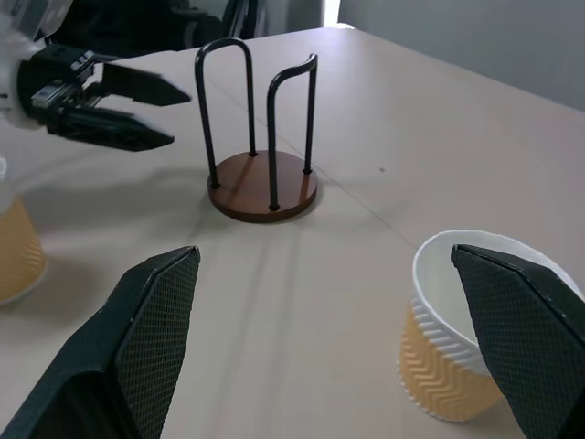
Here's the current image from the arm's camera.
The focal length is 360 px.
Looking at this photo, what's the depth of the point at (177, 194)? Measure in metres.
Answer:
0.344 m
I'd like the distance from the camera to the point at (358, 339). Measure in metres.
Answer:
0.233 m
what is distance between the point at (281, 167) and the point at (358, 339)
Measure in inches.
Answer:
7.5 in
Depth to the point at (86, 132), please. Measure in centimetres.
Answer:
26.2 cm
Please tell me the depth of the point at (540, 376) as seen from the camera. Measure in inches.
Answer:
2.7 in
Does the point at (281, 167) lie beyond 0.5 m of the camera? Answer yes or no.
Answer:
no
